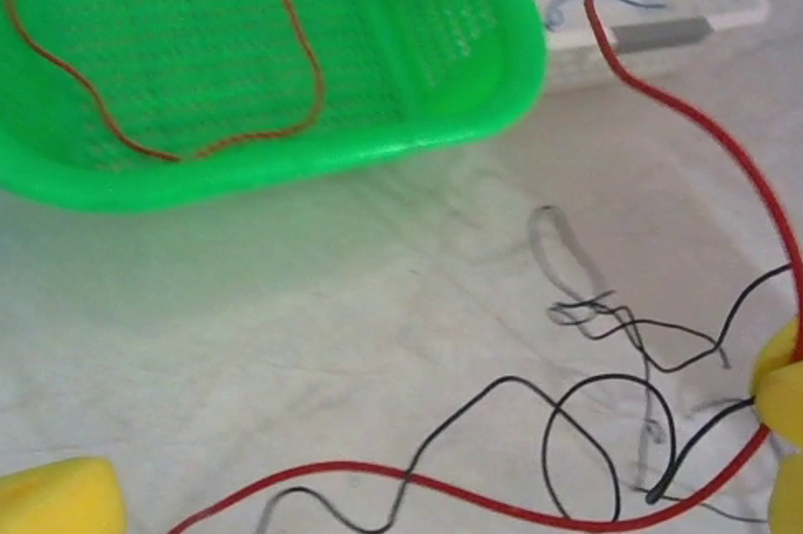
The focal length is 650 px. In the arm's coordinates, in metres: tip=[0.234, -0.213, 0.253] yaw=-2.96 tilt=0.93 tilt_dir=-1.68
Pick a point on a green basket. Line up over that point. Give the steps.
Green basket: pixel (465, 46)
Going straight down, the gripper lands at: (253, 523)
Gap right in the picture ≈ 0.079 m
Gap up in the picture ≈ 0.243 m
Picture right, in the arm's axes = (cos(yaw), sin(yaw)) = (cos(-2.96), sin(-2.96)) = (-0.984, -0.181)
Picture up, in the arm's axes = (-sin(yaw), cos(yaw)) = (0.181, -0.984)
Move = gap right × picture right + gap up × picture up = 0.079 × (-0.984, -0.181) + 0.243 × (0.181, -0.984) = (-0.034, -0.253) m
New position = tip + move = (0.234, -0.213) + (-0.034, -0.253) = (0.200, -0.466) m
Distance to move = √((-0.034)² + (-0.253)²) = 0.255 m
Already lined up (within 0.02 m)? 0.255 ≥ 0.02, so no
